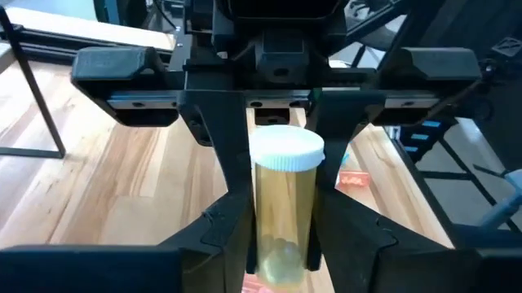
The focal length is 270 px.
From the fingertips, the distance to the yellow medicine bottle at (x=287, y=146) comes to 2.9 centimetres.
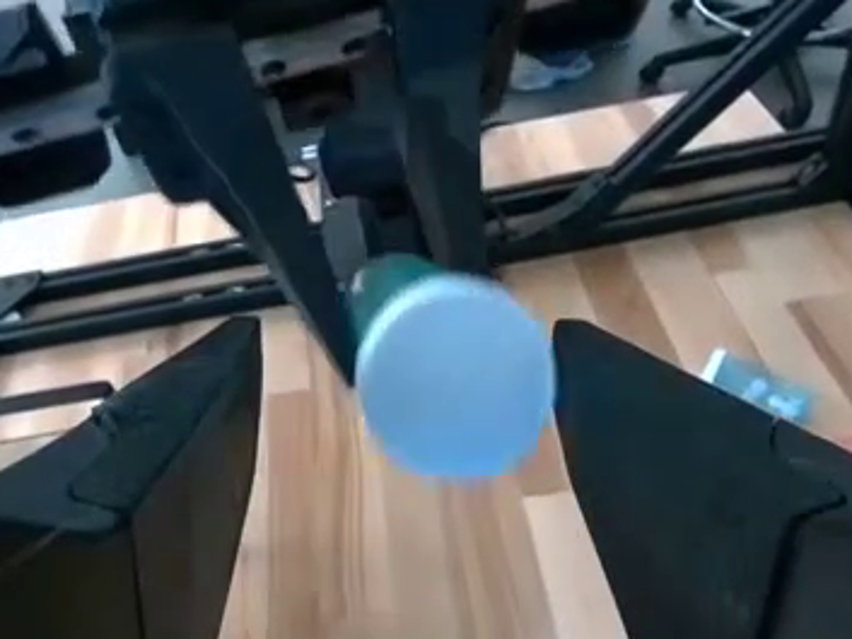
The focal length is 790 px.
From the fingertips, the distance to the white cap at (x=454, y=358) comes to 1.3 centimetres.
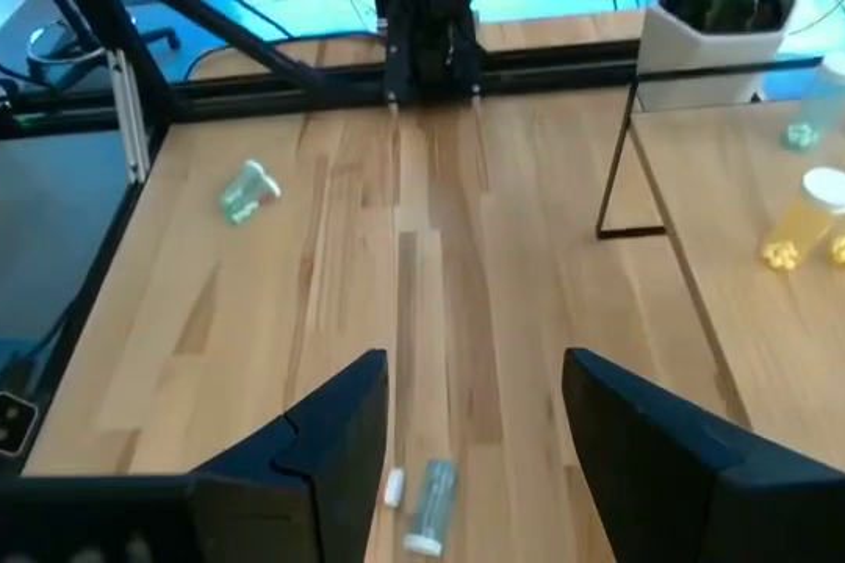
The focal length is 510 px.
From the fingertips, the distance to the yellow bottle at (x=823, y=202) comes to 24.6 centimetres.
